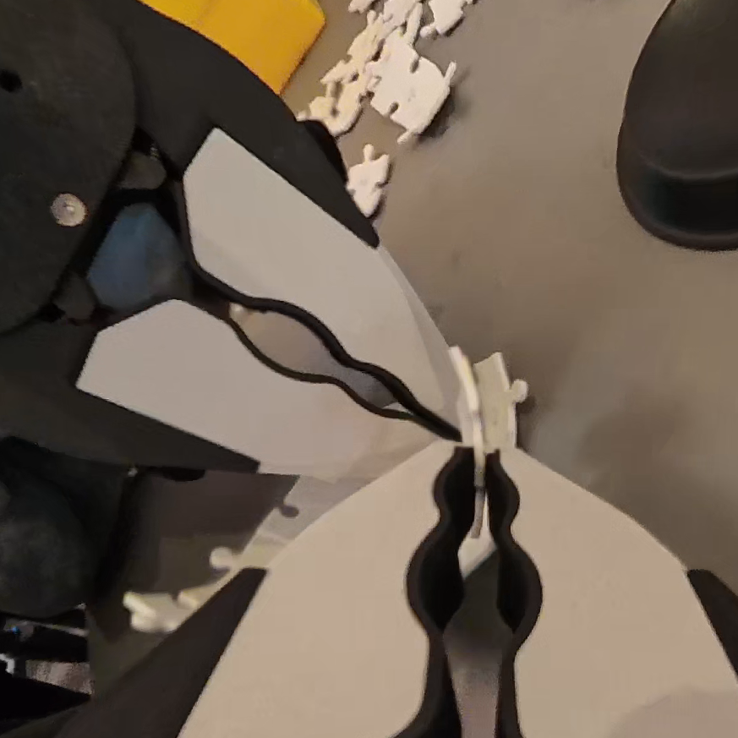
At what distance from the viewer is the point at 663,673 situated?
0.068m

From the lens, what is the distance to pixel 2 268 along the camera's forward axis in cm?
15.2

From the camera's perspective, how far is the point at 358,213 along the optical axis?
16.8 centimetres

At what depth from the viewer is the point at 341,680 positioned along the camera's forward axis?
0.240ft

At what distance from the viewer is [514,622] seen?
9.8cm

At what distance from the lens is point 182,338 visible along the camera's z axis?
0.526 feet

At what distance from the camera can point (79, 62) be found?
0.155 metres
